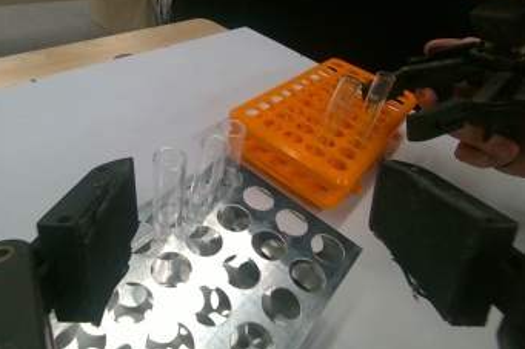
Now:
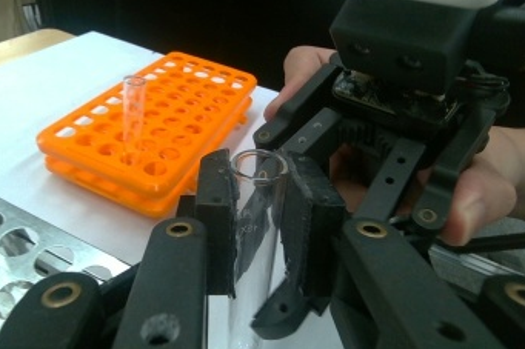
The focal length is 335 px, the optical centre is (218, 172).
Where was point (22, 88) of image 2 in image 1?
[191, 68]
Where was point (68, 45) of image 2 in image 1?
[225, 36]
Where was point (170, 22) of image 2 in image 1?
[292, 29]
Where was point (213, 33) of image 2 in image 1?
[334, 46]
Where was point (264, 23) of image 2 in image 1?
[392, 44]
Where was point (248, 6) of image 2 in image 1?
[380, 25]
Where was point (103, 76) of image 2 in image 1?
[258, 69]
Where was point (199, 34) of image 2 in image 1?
[319, 45]
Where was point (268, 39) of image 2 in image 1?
[393, 61]
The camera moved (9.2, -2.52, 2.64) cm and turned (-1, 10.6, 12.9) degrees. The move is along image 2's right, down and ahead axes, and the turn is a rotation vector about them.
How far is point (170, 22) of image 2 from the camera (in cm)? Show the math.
Same point in image 1: (292, 29)
Lens distortion: small
Corrected for the turn = (292, 29) rotated by (1, -10.6, -12.9) degrees = (196, 18)
Parallax in x = 196 - 170 = 26 px
Pixels from centre = 196 - 218 = -22 px
Depth = (focal length * move right - pixels from centre * move ahead) / parallax = (335 * 9.2 - (-22) * 2.64) / 26 = (3082 - (-58.08)) / 26 = 3140.08 / 26 = 120.8 cm
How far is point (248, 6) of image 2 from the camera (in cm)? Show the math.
Same point in image 1: (380, 25)
Lens distortion: small
Corrected for the turn = (380, 25) rotated by (1, -10.6, -12.9) degrees = (276, 3)
Parallax in x = 276 - 248 = 28 px
Pixels from centre = 276 - 218 = 58 px
Depth = (focal length * move right - pixels from centre * move ahead) / parallax = (335 * 9.2 - 58 * 2.64) / 28 = (3082 - 153.12) / 28 = 2928.88 / 28 = 104.6 cm
